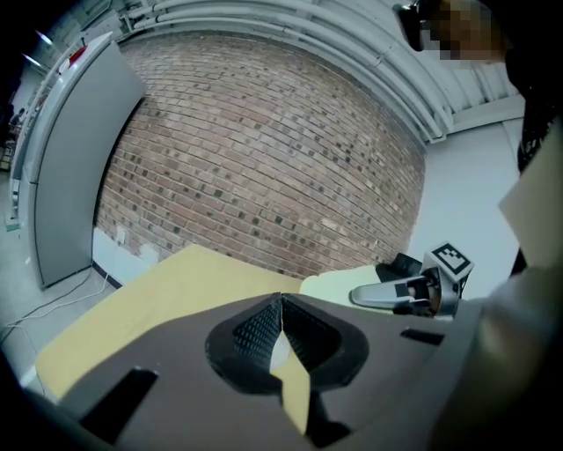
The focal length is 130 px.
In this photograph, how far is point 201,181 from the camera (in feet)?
2.30

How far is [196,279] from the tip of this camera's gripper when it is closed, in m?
0.35

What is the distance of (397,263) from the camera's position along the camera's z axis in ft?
2.86

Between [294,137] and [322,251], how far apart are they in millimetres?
782

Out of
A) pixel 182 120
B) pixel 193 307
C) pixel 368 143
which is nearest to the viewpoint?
pixel 193 307

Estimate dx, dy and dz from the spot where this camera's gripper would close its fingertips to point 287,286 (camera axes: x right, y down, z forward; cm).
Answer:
(1.6, 20.9, 43.1)

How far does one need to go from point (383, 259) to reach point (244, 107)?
1.64m

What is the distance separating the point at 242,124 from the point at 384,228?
1345 millimetres

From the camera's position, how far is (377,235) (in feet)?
3.18

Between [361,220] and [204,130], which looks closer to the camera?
[204,130]

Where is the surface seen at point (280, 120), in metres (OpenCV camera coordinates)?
(-0.009, -0.695, 0.740)

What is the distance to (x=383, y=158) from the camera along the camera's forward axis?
3.002ft

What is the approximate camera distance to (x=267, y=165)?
758 mm

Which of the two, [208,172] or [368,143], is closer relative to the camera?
[208,172]

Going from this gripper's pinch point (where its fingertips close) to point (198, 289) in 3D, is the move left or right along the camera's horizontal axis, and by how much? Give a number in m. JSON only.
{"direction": "left", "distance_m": 0.227}

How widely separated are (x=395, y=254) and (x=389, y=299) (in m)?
1.33

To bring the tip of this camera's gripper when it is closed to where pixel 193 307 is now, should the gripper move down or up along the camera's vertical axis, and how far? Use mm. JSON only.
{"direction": "down", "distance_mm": 126}

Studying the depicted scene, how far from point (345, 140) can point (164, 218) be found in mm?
1353

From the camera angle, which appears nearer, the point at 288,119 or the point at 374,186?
the point at 288,119

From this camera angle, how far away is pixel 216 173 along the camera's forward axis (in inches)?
28.05

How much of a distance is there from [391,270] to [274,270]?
0.97m

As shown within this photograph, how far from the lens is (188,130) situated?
647 millimetres

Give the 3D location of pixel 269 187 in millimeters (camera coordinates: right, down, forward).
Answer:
(-71, -231, 774)

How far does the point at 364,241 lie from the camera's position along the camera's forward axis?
3.099 feet

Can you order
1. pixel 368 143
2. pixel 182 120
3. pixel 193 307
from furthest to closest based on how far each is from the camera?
pixel 368 143 > pixel 182 120 > pixel 193 307

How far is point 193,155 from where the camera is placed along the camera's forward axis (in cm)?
67.4

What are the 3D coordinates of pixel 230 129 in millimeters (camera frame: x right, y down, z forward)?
(-323, -606, 695)
